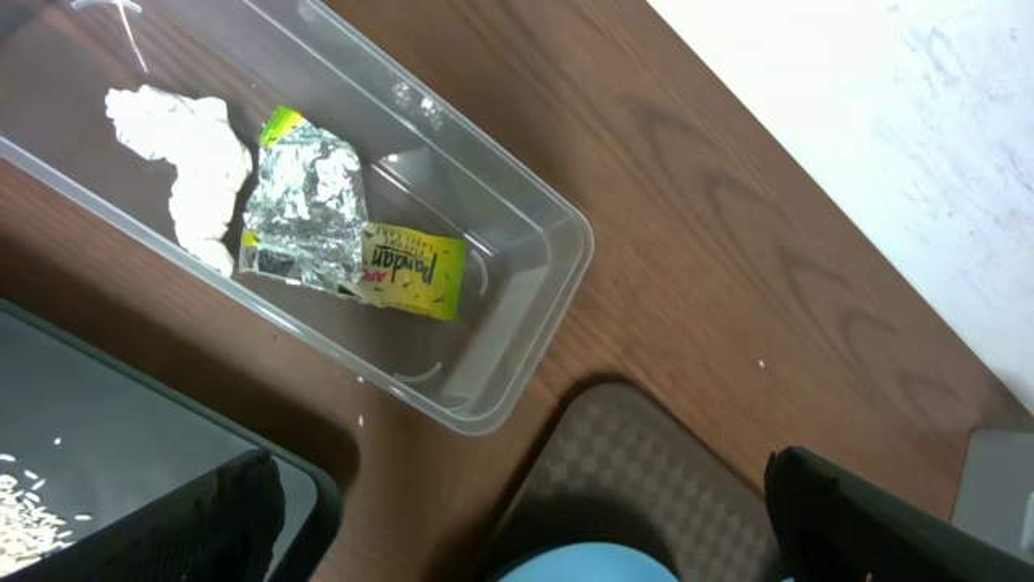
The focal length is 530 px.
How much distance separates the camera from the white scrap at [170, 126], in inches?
10.3 in

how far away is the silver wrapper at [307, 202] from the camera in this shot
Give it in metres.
0.290 m

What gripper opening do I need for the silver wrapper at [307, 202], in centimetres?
6.3 cm

